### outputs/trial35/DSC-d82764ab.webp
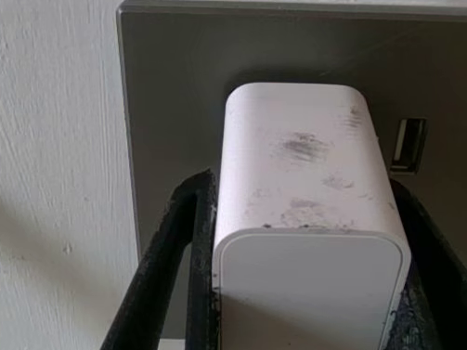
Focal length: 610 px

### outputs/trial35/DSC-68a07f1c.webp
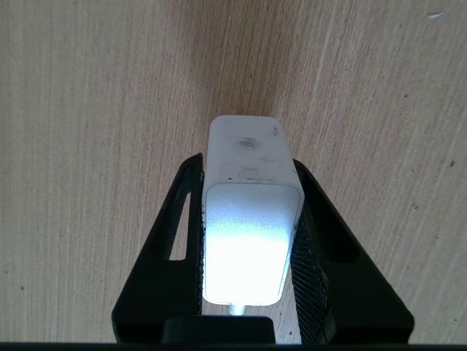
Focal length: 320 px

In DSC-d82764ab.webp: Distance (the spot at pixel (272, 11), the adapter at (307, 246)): 50 mm.
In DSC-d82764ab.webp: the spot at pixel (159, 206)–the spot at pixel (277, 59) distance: 43 mm.
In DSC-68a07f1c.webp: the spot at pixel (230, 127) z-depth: 119 mm.
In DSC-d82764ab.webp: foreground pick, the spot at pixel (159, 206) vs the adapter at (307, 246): The adapter at (307, 246).
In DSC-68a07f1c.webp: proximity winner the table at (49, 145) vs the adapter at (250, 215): The adapter.
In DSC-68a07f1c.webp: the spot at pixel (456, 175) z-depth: 157 mm.
